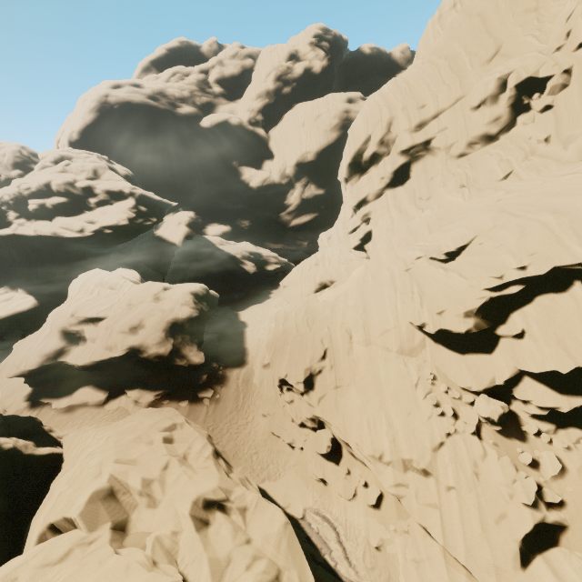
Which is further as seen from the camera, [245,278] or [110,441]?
[245,278]

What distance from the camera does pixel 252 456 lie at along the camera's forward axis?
1816 centimetres

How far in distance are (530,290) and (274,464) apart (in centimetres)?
1663

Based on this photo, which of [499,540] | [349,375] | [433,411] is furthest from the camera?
[349,375]

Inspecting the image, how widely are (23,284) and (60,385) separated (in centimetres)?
2704

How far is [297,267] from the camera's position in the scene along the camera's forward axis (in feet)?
112

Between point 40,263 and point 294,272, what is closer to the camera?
point 294,272

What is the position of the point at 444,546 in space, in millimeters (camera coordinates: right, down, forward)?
(6356, 10580, 12070)

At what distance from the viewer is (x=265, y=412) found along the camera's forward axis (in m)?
21.0

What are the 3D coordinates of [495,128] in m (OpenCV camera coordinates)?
(15.93, -12.66, 22.70)

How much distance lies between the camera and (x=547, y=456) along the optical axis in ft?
39.4

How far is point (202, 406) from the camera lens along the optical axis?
72.0ft

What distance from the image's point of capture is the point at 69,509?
912cm

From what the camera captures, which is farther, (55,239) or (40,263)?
(40,263)

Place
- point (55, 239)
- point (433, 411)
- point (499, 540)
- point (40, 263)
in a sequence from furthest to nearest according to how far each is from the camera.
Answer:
point (40, 263)
point (55, 239)
point (433, 411)
point (499, 540)

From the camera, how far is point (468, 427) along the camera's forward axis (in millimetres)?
13344

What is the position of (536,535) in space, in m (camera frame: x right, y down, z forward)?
(9.41, 9.34, 11.13)

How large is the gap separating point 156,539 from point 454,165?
31298 mm

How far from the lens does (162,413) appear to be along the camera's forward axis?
647 inches

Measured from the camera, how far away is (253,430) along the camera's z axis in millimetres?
20078

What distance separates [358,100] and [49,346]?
83383 mm

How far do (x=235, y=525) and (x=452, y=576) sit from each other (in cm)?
922

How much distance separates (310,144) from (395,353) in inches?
2675
